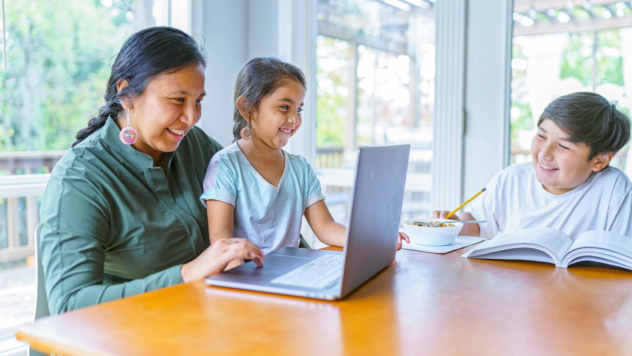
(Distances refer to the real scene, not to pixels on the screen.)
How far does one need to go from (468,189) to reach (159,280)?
1.74 meters

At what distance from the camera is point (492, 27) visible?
2379 mm

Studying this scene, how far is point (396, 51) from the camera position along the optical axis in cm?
272

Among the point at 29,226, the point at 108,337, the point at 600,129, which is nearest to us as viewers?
the point at 108,337

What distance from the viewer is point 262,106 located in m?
1.52

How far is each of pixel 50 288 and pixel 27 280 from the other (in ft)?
5.29

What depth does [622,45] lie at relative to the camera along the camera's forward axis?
7.24 ft

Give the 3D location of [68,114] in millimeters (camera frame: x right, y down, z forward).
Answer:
(-1182, -301, 2568)

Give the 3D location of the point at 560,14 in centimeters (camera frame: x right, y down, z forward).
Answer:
(105, -70, 231)

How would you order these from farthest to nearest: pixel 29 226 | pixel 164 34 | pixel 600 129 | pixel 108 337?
pixel 29 226
pixel 600 129
pixel 164 34
pixel 108 337

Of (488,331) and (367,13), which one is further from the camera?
(367,13)

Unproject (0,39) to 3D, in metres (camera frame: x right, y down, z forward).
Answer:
(-1.33, -0.58, 2.27)

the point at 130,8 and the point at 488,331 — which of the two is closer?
the point at 488,331

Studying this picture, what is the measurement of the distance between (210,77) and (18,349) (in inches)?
59.4

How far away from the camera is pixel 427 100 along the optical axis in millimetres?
2621

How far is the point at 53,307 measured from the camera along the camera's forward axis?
3.45 feet

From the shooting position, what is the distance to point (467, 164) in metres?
2.46

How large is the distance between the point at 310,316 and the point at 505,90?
1.85m

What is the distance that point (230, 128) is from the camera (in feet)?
9.50

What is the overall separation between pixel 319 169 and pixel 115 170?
1877mm

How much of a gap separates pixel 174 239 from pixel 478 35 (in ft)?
5.62

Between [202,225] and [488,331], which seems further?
[202,225]

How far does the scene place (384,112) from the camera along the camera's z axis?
2814mm
